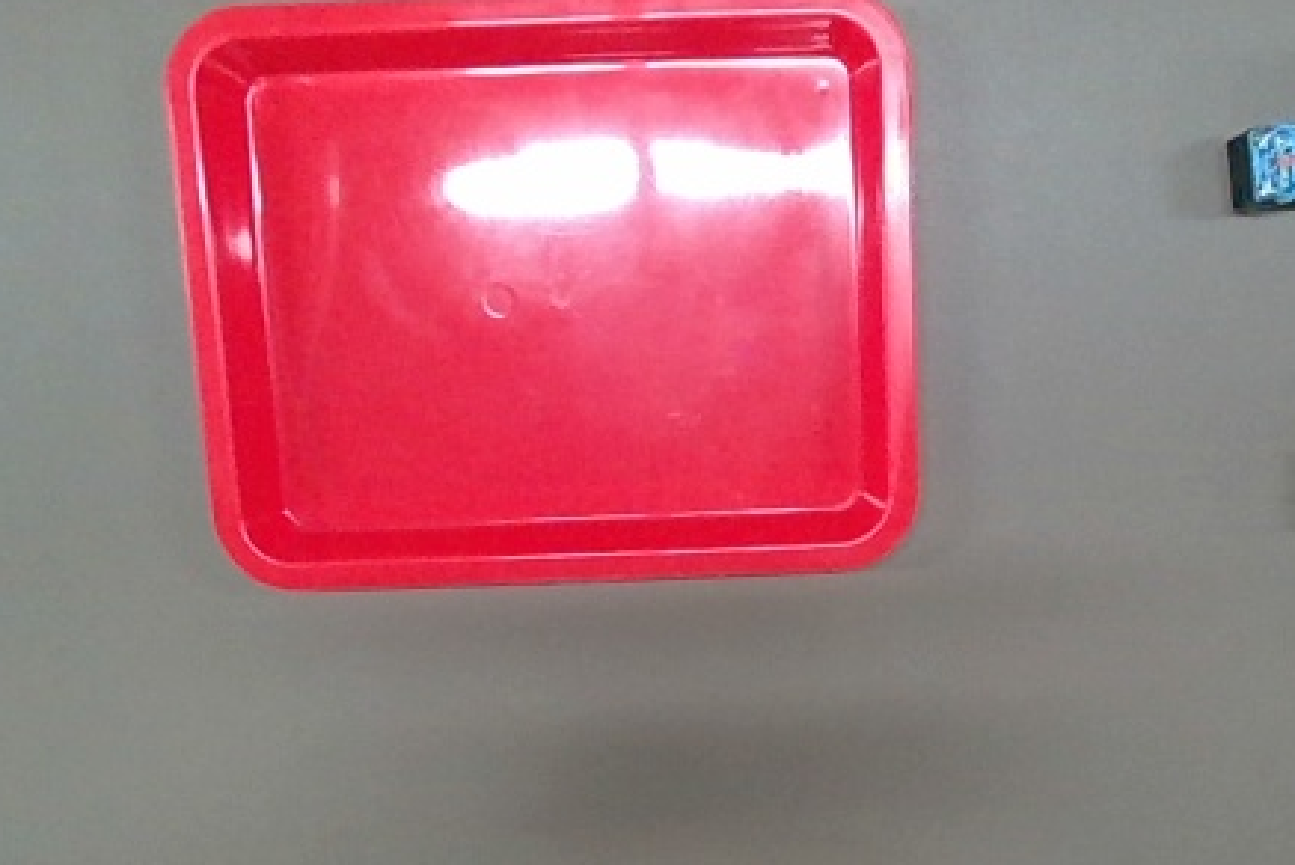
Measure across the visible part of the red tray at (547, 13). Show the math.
Physical size ≈ 33.2 cm
Edges: (189, 300), (913, 276)
Size in pixels = sqrt((913 - 189)^2 + (300 - 276)^2) = 724 px
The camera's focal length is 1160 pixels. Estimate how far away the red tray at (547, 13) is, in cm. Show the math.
Distance = focal length * physical size / size in pixels = 1160 * 33.2 / 724 = 53.2 cm
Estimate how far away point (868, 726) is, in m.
0.587
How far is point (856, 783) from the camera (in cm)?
59.1
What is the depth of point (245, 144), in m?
0.536
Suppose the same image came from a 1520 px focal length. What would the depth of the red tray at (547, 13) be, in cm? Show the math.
Distance = focal length * physical size / size in pixels = 1520 * 33.2 / 724 = 69.7 cm
